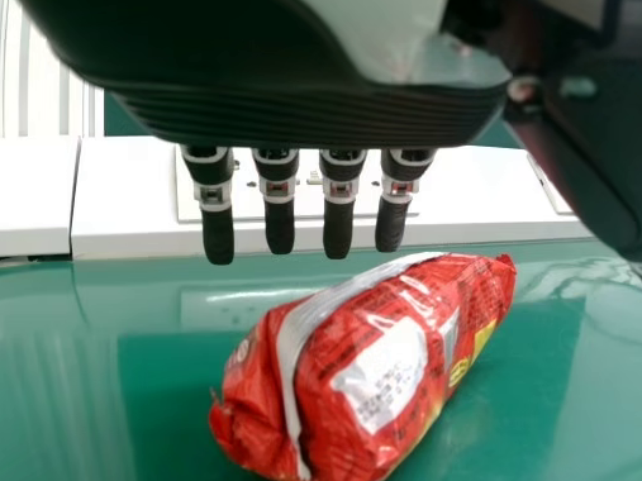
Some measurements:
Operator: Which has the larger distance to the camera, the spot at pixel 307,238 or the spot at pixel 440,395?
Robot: The spot at pixel 307,238.
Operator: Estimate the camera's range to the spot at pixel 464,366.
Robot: About 182 mm.
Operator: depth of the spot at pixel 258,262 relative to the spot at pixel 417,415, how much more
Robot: About 244 mm.
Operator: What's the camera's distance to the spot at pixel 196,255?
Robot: About 373 mm.
